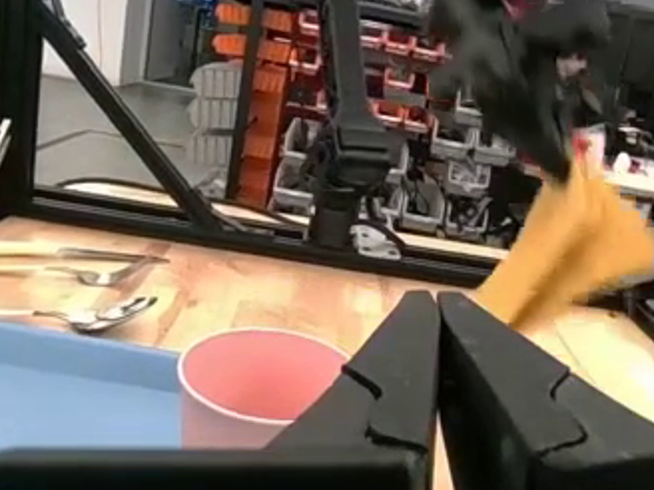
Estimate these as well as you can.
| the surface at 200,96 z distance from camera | 254 centimeters |
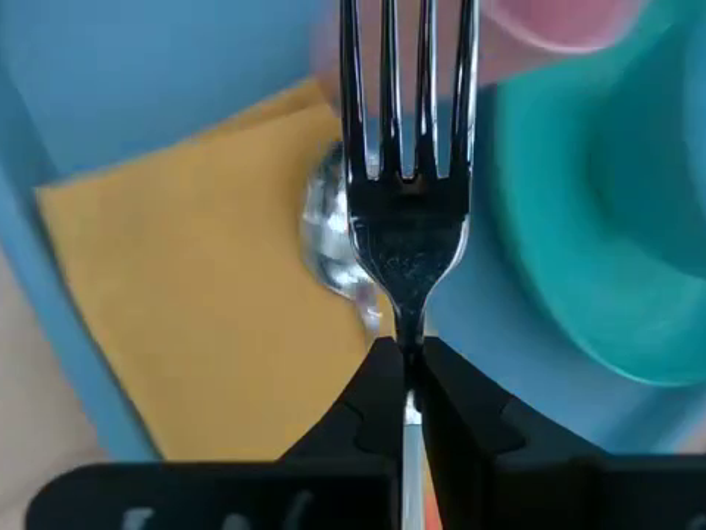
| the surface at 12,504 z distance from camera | 16 centimeters |
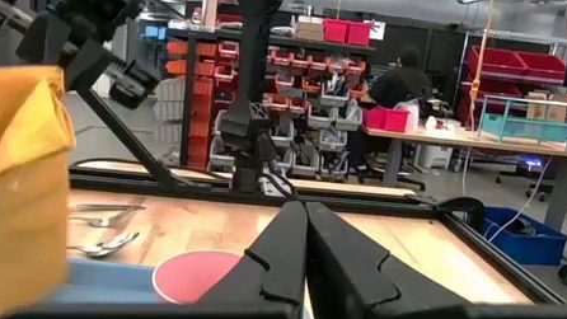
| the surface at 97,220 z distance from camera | 58 centimeters |
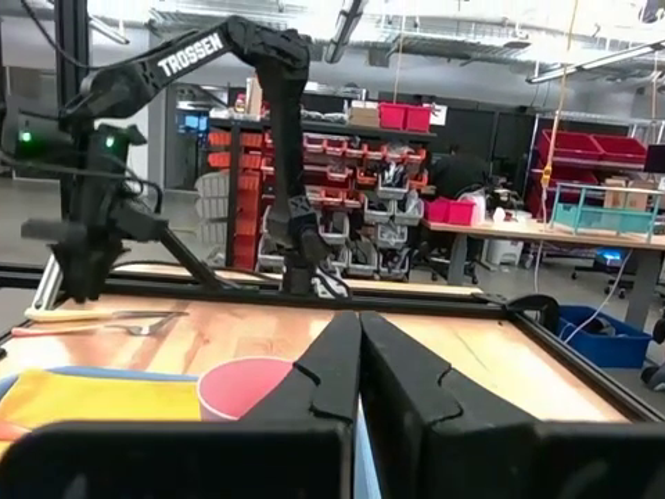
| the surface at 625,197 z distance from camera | 235 centimeters |
